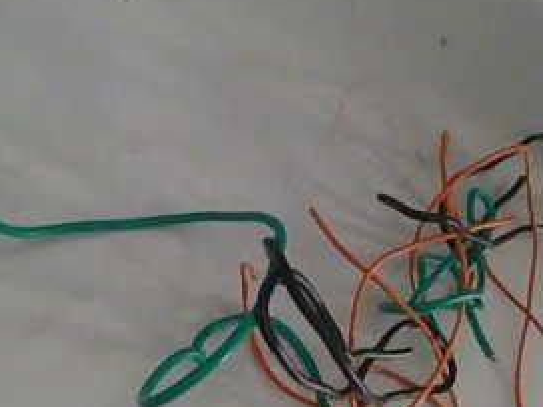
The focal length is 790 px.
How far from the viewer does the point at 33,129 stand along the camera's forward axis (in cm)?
23.3

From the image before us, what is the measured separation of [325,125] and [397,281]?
0.196 feet

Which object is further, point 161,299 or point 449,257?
point 449,257

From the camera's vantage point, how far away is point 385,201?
273 mm

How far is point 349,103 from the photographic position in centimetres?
28.6

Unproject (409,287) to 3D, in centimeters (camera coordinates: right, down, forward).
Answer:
(4.7, 2.9, 26.7)

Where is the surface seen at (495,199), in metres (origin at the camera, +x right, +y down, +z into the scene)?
(0.085, -0.001, 0.298)

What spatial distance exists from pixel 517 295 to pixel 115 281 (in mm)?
149

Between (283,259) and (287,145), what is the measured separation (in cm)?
4.8

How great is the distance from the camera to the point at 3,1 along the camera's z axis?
0.805 feet

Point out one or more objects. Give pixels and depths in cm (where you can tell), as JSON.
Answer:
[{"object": "knot", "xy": [397, 325], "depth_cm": 25.1}, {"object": "long green strand", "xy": [45, 227]}]

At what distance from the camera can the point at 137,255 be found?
23.2cm

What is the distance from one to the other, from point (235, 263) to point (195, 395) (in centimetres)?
4.3

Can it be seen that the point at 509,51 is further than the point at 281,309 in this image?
Yes

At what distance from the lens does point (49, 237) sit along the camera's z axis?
0.731 ft

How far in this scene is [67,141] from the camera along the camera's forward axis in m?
0.24

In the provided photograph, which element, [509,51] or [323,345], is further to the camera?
[509,51]

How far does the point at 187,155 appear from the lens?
251 mm
